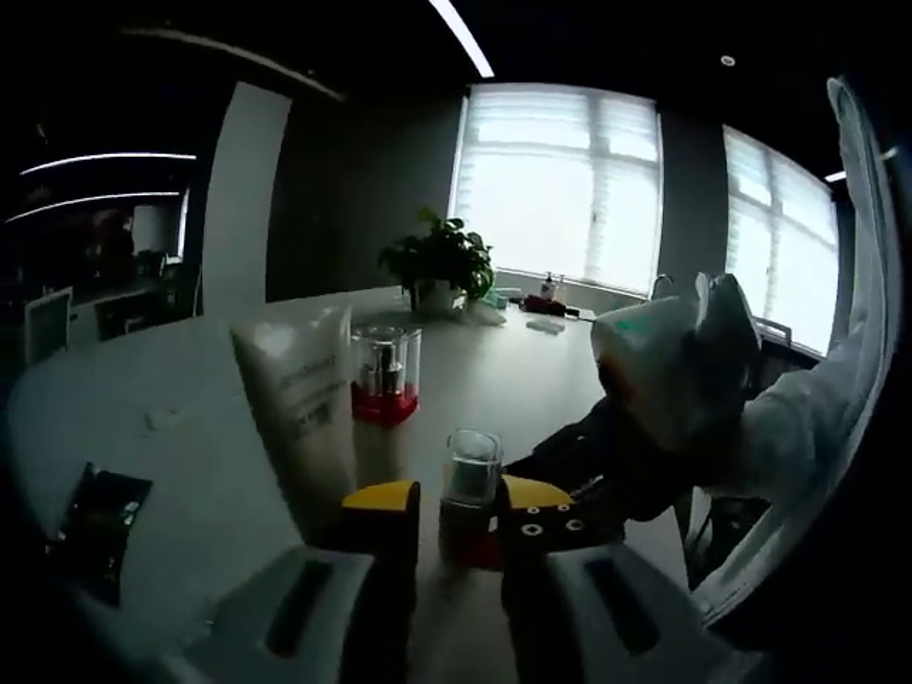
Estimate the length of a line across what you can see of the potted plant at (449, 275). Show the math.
Physical size ≈ 31.0 cm
Edges: (409, 235), (474, 300)
Apparent size = √((474 − 409)² + (300 − 235)²) = 92 px
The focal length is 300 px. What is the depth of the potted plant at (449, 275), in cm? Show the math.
Depth = focal length × physical size / apparent size = 300 × 31.0 / 92 = 101.1 cm
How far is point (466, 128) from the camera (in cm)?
224.8
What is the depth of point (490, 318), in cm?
101.4
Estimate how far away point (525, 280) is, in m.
2.332
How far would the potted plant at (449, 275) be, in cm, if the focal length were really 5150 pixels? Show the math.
Depth = focal length × physical size / apparent size = 5150 × 31.0 / 92 = 1735.3 cm
